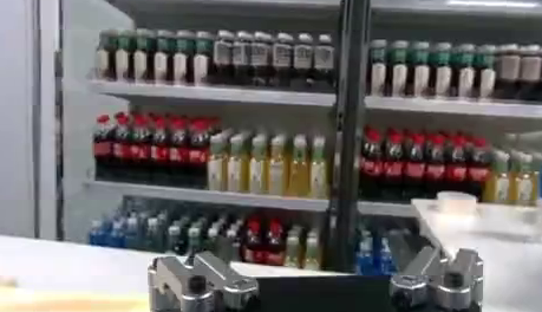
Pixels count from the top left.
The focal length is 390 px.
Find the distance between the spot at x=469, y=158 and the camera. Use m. The camera is 1.268 m from the spot at x=469, y=158.
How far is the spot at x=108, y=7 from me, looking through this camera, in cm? The spot at x=108, y=7 sits about 156.0 cm away.
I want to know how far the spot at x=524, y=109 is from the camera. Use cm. 120.9 cm, roughly.
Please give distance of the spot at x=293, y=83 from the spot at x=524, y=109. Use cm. I'd say 77.8 cm.
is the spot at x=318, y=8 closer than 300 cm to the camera Yes
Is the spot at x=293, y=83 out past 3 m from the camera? No
